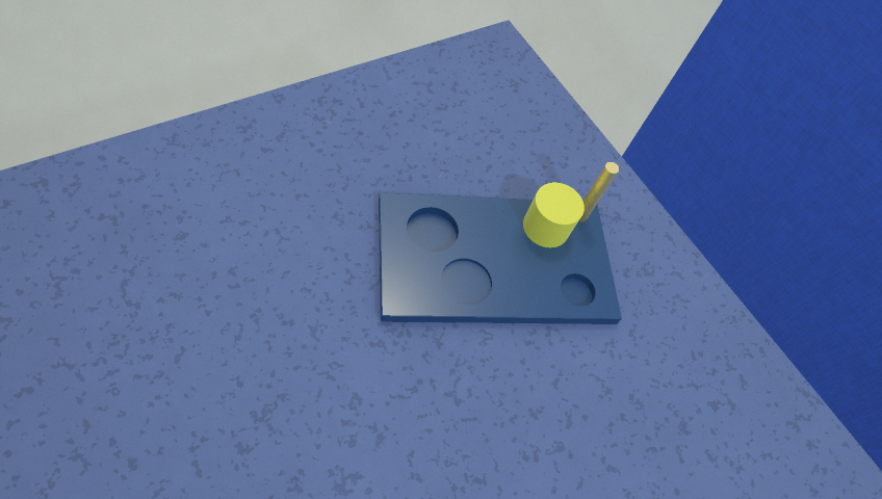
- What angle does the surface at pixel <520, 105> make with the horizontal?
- 0 deg
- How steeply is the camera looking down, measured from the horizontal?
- 58 deg
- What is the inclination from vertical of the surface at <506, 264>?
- 90 deg
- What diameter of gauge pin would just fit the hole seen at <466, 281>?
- 3 centimetres
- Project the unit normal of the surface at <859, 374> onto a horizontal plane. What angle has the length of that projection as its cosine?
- 0 deg
